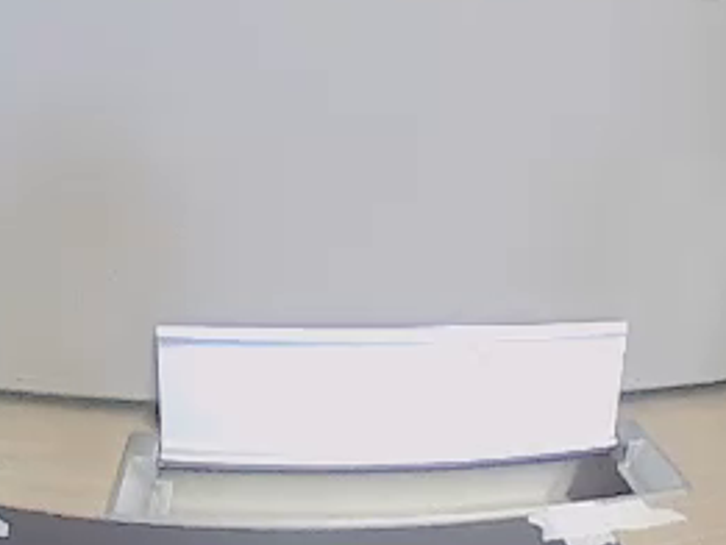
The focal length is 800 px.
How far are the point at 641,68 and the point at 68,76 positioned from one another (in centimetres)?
36.9

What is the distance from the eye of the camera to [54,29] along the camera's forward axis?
1.436 feet

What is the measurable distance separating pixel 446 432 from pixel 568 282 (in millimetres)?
129

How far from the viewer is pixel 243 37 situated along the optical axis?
0.453 m

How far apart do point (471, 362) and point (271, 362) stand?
0.423 feet

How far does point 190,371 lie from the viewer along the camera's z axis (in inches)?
19.59

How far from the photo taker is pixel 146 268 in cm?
49.0

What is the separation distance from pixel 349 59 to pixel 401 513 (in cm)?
27.9

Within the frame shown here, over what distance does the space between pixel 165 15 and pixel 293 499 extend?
309 millimetres

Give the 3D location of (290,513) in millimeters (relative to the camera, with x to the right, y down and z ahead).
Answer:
(-43, 149, 465)

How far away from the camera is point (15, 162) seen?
460 millimetres

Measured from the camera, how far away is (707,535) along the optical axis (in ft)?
1.255

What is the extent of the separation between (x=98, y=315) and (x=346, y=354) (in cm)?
16.4

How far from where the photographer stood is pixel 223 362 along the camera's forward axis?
498mm

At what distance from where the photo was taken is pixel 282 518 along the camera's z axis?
0.460 m

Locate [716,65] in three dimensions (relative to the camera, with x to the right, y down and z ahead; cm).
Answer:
(25.2, -14.2, 48.4)

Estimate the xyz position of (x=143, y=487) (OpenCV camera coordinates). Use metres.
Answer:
(-0.131, 0.133, 0.447)

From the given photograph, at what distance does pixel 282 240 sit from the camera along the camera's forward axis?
0.493 m
